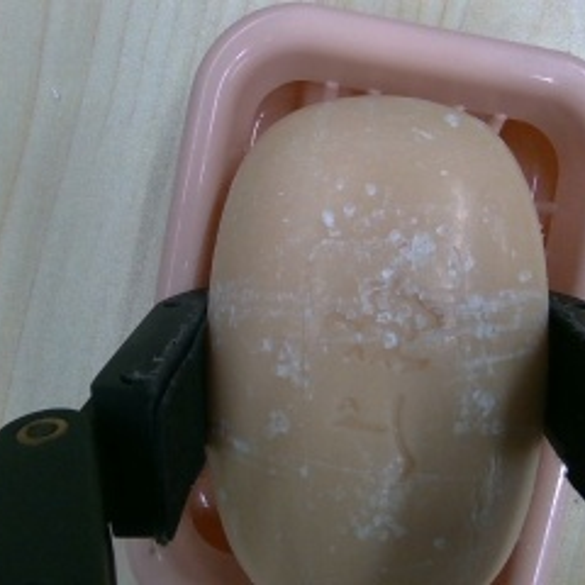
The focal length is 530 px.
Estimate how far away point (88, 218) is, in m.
0.13
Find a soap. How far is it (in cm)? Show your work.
Pixel: (379, 274)
Opposite edges: (209, 338), (543, 343)
Apparent size = sqrt((543 - 209)**2 + (343 - 338)**2) = 334 px
Physical size ~ 5.1 cm
Distance from the camera = focal length * physical size / apparent size = 530 * 5.1 / 334 = 8.1 cm
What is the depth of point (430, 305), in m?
0.07
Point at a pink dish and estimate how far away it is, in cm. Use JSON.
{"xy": [301, 54], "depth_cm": 10.4}
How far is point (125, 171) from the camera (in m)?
0.13
